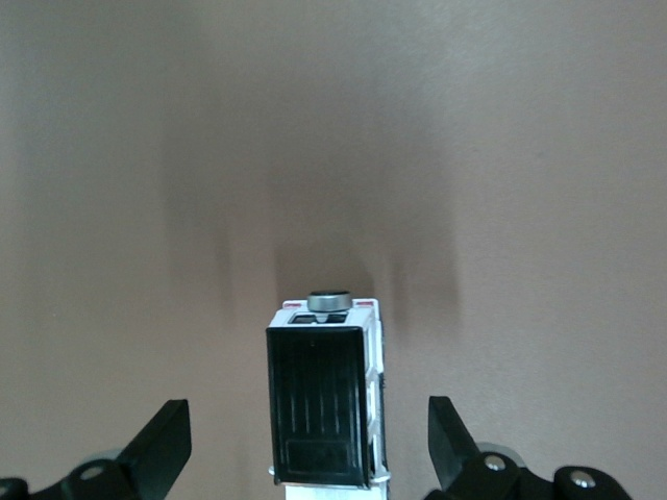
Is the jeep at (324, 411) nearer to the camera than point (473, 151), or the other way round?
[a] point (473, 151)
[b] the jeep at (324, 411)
b
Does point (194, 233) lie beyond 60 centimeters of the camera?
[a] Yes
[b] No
b
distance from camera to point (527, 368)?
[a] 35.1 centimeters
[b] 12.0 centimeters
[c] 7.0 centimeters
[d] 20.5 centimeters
d
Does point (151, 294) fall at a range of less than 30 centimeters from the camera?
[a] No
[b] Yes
b
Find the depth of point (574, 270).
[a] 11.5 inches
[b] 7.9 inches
b
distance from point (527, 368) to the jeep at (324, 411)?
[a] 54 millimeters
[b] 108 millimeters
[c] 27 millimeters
b
